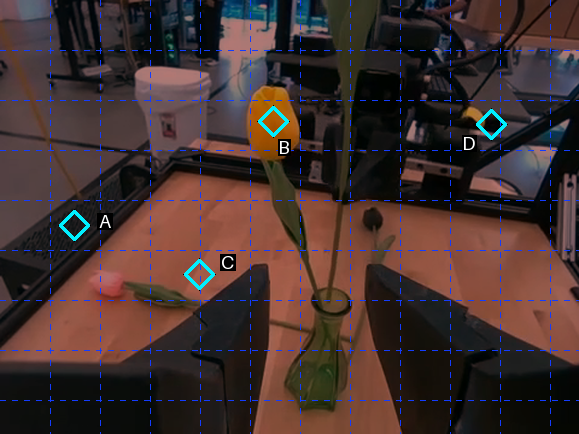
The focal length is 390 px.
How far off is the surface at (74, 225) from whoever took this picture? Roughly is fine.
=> 1.11 metres
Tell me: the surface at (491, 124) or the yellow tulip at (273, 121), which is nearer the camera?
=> the yellow tulip at (273, 121)
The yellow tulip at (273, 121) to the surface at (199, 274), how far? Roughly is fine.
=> 0.37 metres
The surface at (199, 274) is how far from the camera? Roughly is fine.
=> 0.55 metres
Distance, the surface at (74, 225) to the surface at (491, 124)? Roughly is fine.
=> 1.23 metres
